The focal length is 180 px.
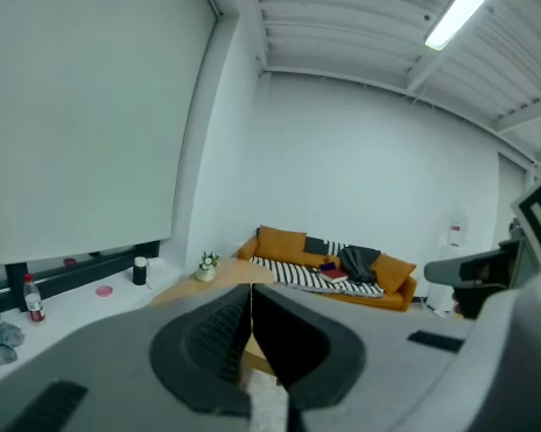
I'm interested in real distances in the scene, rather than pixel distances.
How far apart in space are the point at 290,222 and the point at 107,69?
2.061 m

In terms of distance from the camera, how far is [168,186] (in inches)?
41.13

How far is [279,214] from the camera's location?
2.118 metres

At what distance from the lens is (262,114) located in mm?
2036

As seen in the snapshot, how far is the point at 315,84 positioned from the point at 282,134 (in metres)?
0.852

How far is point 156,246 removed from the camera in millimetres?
1185

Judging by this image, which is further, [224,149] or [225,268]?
[224,149]

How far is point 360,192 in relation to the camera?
6.573 feet

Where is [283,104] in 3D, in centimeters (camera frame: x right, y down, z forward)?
(20.2, -142.6, 200.5)

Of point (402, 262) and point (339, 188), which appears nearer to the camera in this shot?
point (402, 262)

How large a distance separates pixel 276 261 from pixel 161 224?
118.3cm

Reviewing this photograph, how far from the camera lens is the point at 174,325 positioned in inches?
2.38

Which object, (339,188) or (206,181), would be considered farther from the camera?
(339,188)

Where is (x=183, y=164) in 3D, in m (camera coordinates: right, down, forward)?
(-0.610, -0.357, 1.114)

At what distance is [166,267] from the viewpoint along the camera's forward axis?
115.2cm

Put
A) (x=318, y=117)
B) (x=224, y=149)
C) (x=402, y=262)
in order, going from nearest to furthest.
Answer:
(x=224, y=149), (x=402, y=262), (x=318, y=117)

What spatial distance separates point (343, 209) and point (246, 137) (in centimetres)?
141.5

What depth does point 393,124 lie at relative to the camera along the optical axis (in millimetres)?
1882

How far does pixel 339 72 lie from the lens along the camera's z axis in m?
1.755

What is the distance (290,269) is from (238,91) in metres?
1.774

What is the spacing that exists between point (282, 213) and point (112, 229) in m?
1.709

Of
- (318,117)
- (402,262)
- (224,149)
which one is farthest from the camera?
(318,117)

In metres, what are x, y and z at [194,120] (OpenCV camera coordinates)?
(-0.539, -0.684, 1.076)
